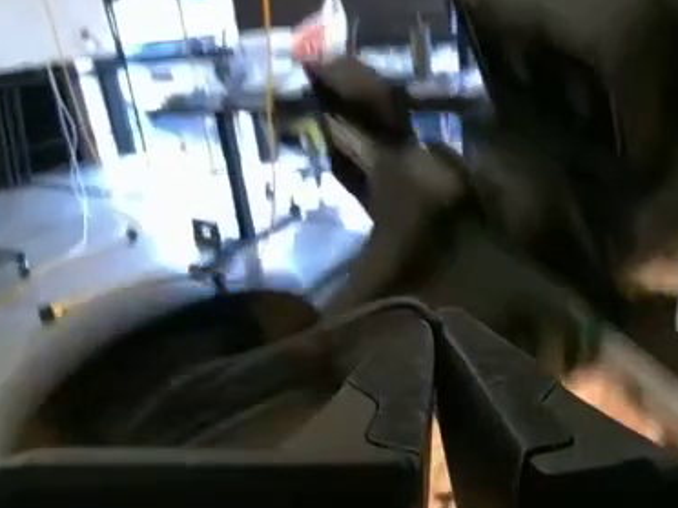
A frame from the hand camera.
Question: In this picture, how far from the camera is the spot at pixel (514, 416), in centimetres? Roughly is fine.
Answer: ~6 centimetres.

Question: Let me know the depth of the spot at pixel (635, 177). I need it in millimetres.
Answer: ~136 millimetres.

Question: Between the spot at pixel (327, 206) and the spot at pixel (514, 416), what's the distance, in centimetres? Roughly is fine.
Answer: ~352 centimetres.

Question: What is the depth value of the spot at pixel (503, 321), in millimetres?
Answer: ~138 millimetres.

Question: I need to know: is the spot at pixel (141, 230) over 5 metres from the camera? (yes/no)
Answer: No.

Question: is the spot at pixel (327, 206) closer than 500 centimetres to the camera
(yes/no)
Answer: Yes.

